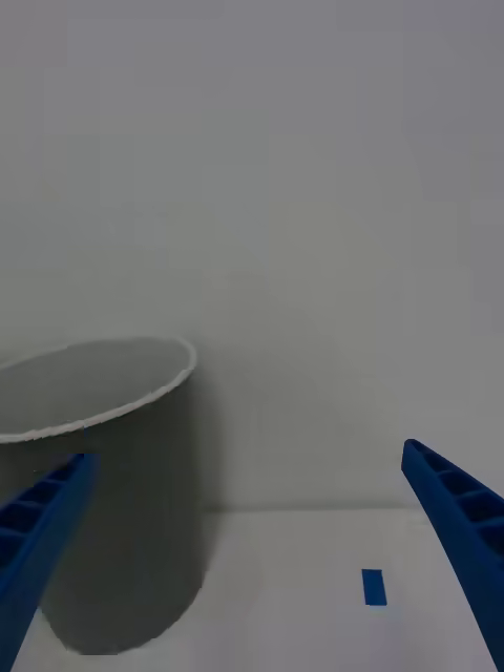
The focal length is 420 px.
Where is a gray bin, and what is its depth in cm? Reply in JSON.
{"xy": [137, 553], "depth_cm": 32.1}
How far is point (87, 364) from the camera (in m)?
0.439
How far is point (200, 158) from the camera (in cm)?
38.1
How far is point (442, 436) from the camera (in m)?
0.441
